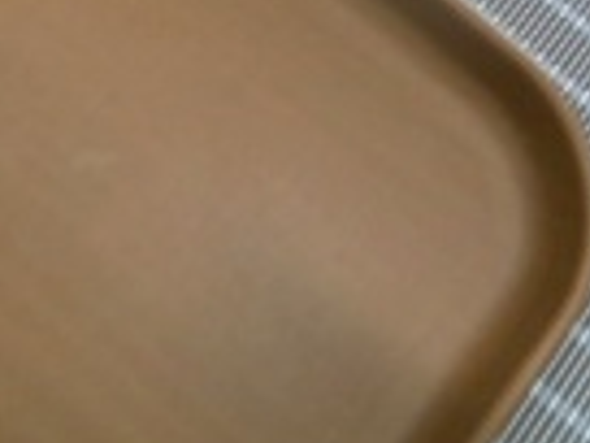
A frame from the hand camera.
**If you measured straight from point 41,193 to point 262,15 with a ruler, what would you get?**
Around 1.9 in.

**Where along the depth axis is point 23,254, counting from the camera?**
Around 5.8 in.

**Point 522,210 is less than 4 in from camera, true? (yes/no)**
No.

